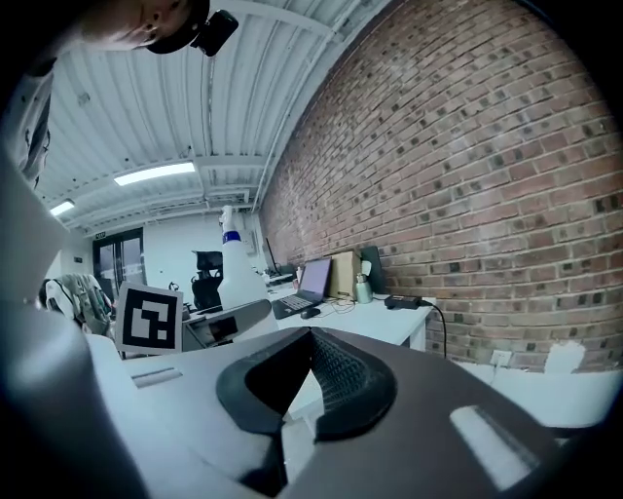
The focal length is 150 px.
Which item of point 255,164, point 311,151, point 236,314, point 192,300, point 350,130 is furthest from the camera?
point 192,300

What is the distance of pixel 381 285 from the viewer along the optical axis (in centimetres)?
63.6

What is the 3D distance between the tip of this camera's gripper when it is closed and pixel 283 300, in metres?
0.899

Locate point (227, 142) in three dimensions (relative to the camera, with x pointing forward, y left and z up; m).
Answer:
(1.608, 1.180, 1.500)

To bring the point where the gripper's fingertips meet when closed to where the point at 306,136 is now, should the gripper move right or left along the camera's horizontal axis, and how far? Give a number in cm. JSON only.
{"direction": "left", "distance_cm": 5.3}

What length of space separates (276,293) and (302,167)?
124.7cm

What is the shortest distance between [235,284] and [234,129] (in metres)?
2.217

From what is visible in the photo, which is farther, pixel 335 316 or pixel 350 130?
pixel 350 130

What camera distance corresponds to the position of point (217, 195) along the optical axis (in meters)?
2.619

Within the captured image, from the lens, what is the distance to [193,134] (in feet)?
4.106

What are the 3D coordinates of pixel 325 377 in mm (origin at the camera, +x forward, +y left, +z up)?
(83, -9, -87)

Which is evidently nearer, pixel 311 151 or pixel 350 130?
pixel 350 130

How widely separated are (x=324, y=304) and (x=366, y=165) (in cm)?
81.1

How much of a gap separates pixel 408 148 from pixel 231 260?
0.823 m

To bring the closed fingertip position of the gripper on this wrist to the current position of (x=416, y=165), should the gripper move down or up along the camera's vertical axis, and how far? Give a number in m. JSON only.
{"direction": "up", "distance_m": 0.439}

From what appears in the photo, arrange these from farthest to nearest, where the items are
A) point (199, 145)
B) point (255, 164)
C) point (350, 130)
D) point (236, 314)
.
point (255, 164) > point (199, 145) > point (350, 130) > point (236, 314)

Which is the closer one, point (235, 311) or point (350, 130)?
point (235, 311)

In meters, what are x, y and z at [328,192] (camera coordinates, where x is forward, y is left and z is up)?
(1.093, -0.125, 0.452)

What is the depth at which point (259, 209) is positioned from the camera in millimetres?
3279

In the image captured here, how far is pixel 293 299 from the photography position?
0.909 meters

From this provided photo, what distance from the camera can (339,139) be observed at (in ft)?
2.888

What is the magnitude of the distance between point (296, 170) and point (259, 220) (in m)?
2.261

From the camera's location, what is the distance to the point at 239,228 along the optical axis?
3223 mm

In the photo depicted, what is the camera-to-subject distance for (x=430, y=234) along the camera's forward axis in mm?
538

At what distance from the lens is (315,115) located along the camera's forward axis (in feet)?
3.354

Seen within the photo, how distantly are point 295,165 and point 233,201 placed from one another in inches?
85.50

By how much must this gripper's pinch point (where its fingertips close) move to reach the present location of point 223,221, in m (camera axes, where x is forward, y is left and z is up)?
(0.131, 0.152, 0.105)
